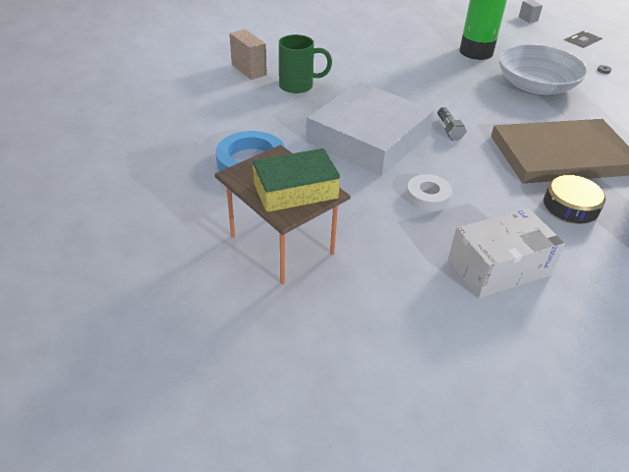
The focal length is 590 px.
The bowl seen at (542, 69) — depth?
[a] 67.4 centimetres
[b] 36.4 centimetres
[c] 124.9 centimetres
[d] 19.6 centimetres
[c] 124.9 centimetres
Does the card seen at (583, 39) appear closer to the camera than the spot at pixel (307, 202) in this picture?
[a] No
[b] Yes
[a] No
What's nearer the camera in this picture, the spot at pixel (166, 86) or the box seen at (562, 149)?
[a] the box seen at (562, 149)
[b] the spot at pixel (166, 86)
[a] the box seen at (562, 149)
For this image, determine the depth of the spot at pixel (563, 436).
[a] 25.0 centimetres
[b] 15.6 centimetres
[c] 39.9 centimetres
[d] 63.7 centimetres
[d] 63.7 centimetres
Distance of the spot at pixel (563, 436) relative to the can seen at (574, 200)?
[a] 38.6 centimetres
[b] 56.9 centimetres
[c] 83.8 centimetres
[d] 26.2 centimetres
[a] 38.6 centimetres
